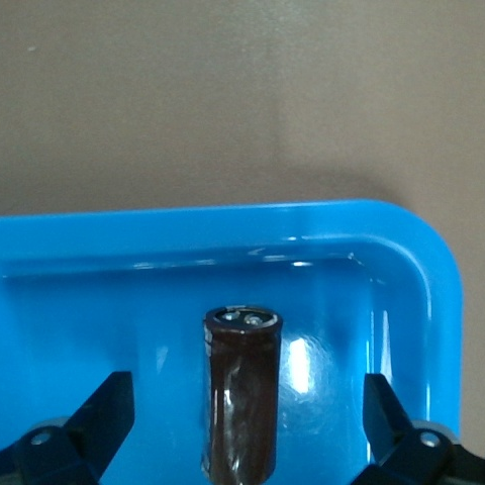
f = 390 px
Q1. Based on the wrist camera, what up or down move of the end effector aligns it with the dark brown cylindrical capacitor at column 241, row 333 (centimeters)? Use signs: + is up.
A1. 3

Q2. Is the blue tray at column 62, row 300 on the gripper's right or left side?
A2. left

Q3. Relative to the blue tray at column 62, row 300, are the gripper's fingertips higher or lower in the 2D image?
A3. lower

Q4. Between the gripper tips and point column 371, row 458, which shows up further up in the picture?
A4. the gripper tips

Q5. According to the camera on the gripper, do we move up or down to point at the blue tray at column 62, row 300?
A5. up

